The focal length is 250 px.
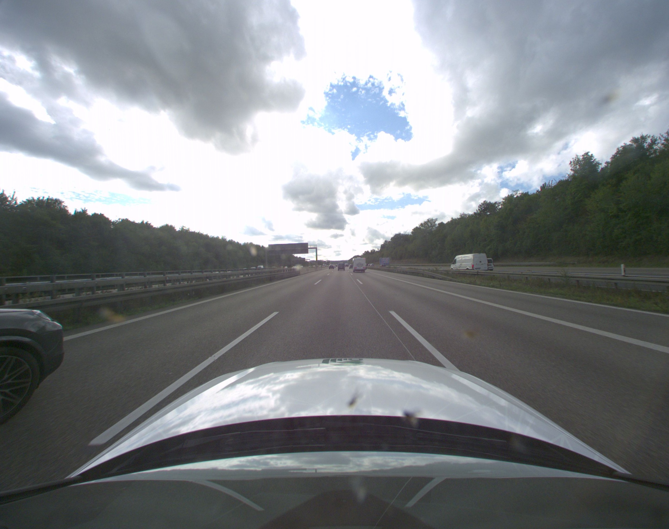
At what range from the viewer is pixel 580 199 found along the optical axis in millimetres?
44130

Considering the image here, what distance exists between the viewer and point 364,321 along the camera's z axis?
6.71m

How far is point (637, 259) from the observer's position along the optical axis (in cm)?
2895

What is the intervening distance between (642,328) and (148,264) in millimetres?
81166

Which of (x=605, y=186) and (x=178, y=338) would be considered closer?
(x=178, y=338)

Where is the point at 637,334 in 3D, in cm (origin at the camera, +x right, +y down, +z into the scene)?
(607, 143, 509)

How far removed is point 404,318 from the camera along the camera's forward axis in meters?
6.93

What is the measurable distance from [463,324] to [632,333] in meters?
3.17

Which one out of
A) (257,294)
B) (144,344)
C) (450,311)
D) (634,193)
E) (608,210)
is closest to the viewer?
(144,344)

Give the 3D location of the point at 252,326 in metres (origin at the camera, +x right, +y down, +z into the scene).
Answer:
(-2.19, 1.58, 6.30)

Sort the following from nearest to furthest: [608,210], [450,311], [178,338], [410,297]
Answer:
[178,338]
[450,311]
[410,297]
[608,210]

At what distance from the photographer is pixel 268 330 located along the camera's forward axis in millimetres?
5848

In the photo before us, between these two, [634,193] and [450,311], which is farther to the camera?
[634,193]

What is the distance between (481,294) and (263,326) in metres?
10.5

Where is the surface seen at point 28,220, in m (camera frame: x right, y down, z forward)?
(-55.00, -7.36, 44.23)

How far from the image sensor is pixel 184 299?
11.7 m

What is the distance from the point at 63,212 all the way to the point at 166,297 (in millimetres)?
68325

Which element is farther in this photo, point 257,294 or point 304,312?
point 257,294

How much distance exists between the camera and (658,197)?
29437 mm

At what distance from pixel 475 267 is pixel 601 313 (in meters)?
24.1

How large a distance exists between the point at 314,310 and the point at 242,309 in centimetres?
262

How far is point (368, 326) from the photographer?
6149 millimetres

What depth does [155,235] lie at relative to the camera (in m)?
77.8
